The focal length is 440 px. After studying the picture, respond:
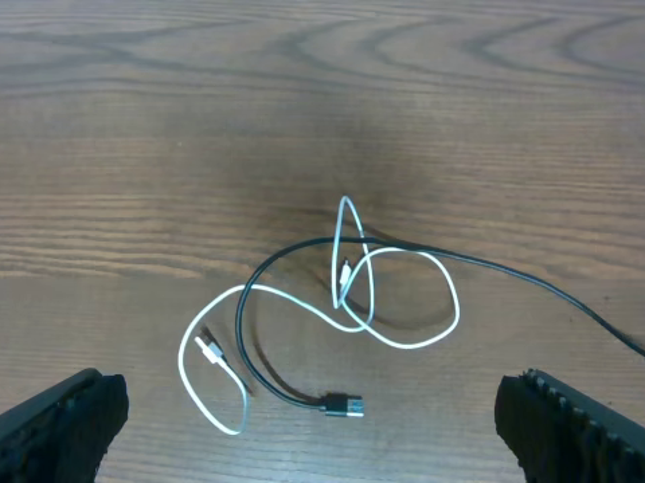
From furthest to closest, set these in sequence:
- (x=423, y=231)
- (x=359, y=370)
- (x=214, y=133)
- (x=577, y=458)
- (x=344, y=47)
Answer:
(x=344, y=47)
(x=214, y=133)
(x=423, y=231)
(x=359, y=370)
(x=577, y=458)

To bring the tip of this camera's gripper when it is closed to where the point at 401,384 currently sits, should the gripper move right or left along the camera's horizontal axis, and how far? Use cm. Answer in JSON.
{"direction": "right", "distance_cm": 6.7}

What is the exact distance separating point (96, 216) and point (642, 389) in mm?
495

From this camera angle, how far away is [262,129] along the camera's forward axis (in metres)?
0.432

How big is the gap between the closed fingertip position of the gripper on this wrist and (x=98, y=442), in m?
0.043

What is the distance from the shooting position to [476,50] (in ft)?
1.501

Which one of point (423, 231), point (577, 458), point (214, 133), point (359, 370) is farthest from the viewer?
point (214, 133)

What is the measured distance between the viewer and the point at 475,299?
0.376 meters

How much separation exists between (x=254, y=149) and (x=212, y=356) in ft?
0.649

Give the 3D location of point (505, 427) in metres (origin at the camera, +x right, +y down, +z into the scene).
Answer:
(0.039, 0.040, 0.094)

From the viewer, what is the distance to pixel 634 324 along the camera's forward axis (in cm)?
36.8

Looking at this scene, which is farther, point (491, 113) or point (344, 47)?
point (344, 47)

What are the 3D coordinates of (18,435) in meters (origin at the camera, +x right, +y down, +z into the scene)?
(-0.047, 0.030, 0.066)

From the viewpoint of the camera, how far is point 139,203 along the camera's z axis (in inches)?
16.11

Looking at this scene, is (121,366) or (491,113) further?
(491,113)

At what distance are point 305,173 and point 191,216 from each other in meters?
0.114

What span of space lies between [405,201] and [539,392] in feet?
1.084

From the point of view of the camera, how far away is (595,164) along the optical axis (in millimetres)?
415

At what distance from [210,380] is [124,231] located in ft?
0.524

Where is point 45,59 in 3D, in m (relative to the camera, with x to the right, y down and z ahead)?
(-0.303, -0.199, 0.465)

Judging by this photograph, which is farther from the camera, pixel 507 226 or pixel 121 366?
pixel 507 226

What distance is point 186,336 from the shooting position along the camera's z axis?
1.215 ft

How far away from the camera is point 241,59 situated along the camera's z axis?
45.9 cm

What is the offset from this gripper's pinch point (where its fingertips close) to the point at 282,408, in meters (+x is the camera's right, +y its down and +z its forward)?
(-0.029, 0.101, 0.256)

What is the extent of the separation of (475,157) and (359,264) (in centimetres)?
15.5

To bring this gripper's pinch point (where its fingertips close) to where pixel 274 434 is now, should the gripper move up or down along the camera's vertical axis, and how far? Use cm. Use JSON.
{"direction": "down", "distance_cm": 12.0}

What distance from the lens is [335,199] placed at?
0.407m
